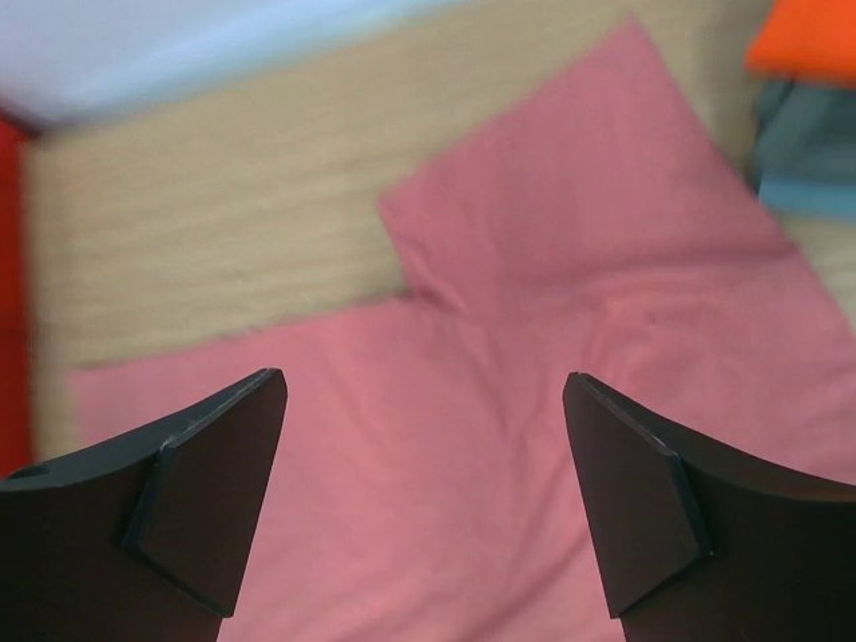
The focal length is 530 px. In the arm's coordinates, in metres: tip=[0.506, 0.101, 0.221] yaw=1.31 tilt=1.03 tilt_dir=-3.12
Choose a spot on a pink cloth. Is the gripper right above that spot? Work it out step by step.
Pink cloth: at (583, 237)
Going straight down, the gripper lands at: (559, 377)
Offset right in the picture: about 0.018 m
Offset up in the picture: about 0.090 m
Picture right, in the arm's axes = (cos(yaw), sin(yaw)) = (cos(1.31), sin(1.31)) = (0.258, 0.966)
Picture up, in the arm's axes = (-sin(yaw), cos(yaw)) = (-0.966, 0.258)
Move = offset right * picture right + offset up * picture up = 0.018 * (0.258, 0.966) + 0.090 * (-0.966, 0.258) = (-0.082, 0.041) m
New position = tip + move = (0.506, 0.101) + (-0.082, 0.041) = (0.424, 0.142) m
Distance to move = sqrt((-0.082)^2 + 0.041^2) = 0.092 m
Lined up (within 0.02 m)? 0.092 >= 0.02, so no
